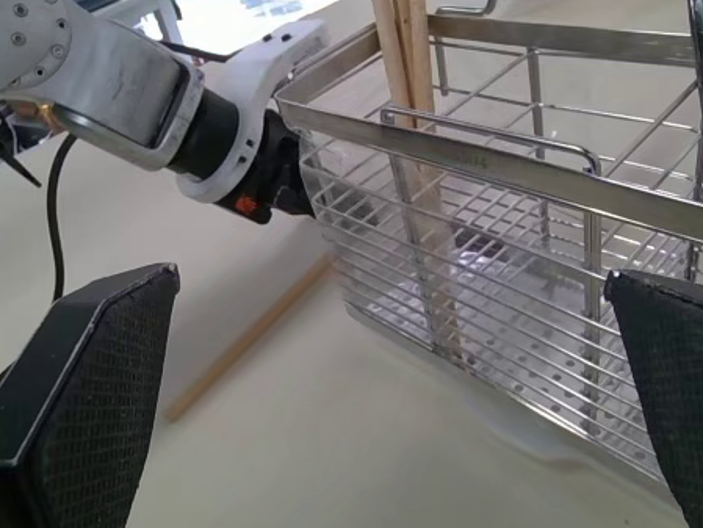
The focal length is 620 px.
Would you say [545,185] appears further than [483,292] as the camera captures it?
No

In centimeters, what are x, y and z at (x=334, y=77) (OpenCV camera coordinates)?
(-0.7, -7.9, 26.1)

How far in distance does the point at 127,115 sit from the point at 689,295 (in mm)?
258

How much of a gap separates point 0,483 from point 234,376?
0.281 meters

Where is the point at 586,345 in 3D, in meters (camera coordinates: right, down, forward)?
(0.079, 0.027, 0.215)

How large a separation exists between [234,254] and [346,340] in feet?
0.397

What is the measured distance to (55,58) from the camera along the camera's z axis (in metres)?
0.259

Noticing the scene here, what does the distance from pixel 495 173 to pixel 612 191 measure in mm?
34

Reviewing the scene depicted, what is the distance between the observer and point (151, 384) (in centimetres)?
8.6

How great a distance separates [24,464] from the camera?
5.5cm

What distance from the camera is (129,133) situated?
284mm

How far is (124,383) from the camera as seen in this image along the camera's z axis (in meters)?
0.076

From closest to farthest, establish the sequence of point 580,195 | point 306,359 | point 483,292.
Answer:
point 580,195
point 483,292
point 306,359

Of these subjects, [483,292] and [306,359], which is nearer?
[483,292]

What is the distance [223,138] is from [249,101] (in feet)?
0.084

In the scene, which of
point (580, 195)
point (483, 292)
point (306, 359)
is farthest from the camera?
point (306, 359)

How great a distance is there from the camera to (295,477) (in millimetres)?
276

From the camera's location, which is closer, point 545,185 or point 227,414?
point 545,185

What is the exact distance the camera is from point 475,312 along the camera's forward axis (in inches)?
10.06

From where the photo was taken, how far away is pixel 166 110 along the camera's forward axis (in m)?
0.294

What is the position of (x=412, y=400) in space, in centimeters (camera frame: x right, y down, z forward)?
(2.8, 6.4, 29.5)

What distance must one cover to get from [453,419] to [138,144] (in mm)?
195

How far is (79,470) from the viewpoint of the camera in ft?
0.207
